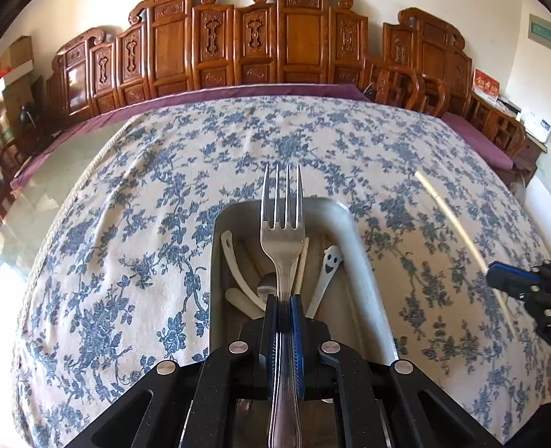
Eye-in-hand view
The surface at column 334, row 195 lies at roughly 30 cm from the camera.
Along the camera's viewing axis, the surface at column 393, row 97 is 79 cm out.
The surface at column 274, row 246 has a depth from the camera of 14 cm.
